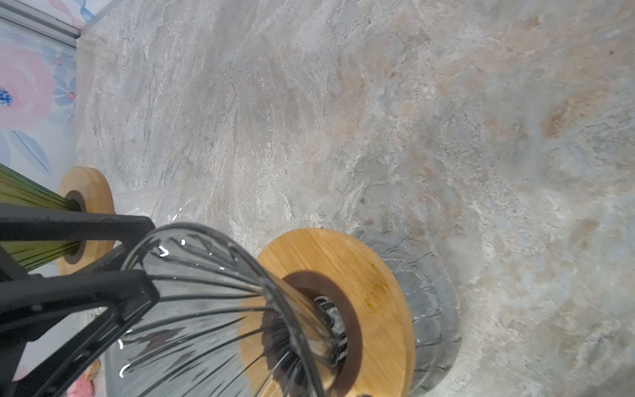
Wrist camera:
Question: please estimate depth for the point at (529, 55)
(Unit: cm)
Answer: 20.5

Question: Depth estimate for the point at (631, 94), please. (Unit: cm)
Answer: 17.3

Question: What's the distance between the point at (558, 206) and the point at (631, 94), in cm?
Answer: 6.5

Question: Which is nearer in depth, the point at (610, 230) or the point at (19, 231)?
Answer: point at (19, 231)

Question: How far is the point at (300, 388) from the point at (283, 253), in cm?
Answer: 6.2

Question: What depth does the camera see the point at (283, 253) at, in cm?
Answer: 16.7

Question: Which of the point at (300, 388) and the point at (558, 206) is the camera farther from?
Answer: point at (558, 206)

